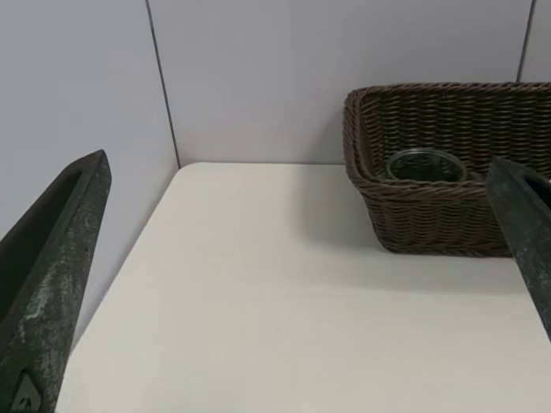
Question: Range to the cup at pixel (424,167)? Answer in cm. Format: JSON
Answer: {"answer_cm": 52}

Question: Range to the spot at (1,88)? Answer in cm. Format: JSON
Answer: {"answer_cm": 33}

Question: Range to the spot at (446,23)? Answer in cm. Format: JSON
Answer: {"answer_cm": 52}

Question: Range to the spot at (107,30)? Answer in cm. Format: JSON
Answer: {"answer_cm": 47}

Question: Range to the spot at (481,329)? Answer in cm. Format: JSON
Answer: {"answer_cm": 41}

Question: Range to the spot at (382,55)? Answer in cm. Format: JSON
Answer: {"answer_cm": 55}

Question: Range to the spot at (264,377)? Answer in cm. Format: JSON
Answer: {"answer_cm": 39}

